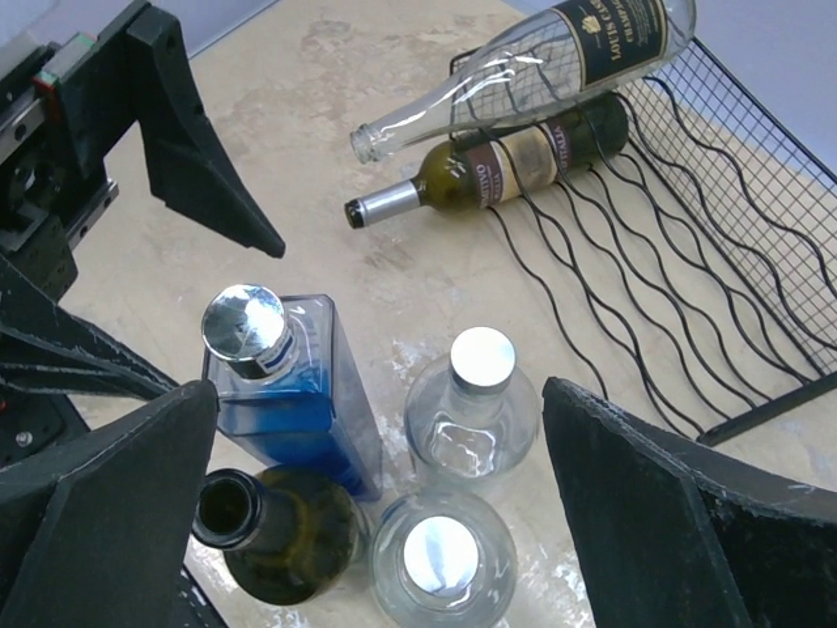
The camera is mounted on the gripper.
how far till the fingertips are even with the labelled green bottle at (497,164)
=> Roughly 393 millimeters ahead of the tips.
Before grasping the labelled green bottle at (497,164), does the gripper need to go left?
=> Nope
